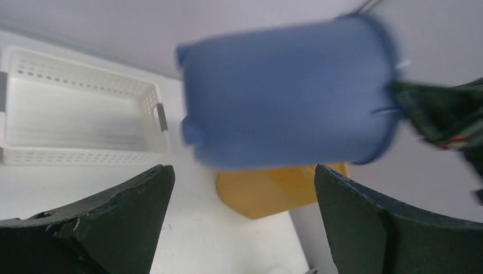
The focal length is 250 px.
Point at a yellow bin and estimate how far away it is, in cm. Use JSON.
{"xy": [265, 192], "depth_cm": 62.8}
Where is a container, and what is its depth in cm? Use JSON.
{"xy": [292, 107], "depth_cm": 29.1}
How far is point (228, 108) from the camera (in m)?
0.289
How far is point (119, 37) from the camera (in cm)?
65.5
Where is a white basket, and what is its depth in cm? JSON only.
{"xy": [82, 117], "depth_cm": 55.6}
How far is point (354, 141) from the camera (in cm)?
31.3
